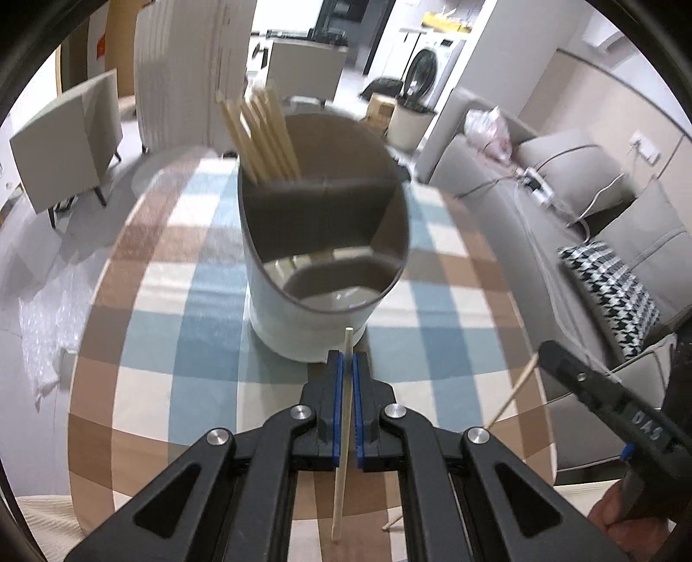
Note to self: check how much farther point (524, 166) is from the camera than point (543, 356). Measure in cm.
~67 centimetres
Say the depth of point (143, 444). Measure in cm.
~15 centimetres
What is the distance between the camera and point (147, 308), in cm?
~22 centimetres
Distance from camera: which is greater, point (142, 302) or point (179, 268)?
point (179, 268)
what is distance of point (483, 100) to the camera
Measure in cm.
~75 centimetres
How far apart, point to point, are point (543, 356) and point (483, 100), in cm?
~111 centimetres
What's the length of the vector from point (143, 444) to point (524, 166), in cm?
~128 centimetres
